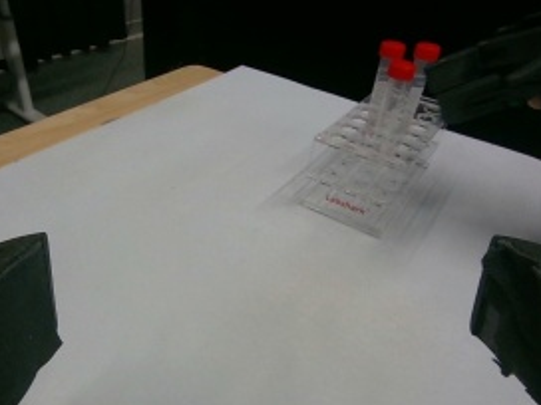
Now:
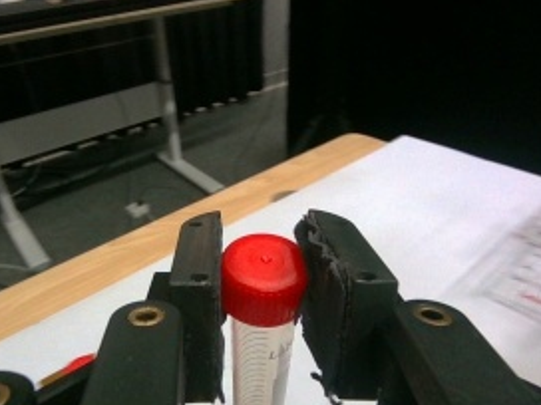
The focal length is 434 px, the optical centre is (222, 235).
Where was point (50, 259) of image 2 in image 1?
out of view
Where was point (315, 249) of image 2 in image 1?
on the gripper
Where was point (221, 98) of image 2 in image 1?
[80, 45]
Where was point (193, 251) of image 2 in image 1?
on the gripper
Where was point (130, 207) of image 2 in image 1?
out of view
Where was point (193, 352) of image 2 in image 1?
on the gripper
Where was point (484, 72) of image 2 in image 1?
[323, 17]
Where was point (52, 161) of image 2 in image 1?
out of view
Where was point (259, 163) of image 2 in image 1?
hidden
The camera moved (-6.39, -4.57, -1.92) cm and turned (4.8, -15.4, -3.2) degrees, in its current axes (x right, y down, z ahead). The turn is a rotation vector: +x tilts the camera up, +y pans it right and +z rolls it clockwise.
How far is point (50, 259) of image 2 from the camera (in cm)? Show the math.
Match in image 1: out of view, so can't triangulate
Depth ≈ 149.4 cm
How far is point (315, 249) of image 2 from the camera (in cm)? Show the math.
Match in image 1: it moves with the camera, so can't triangulate
Depth ≈ 8.9 cm
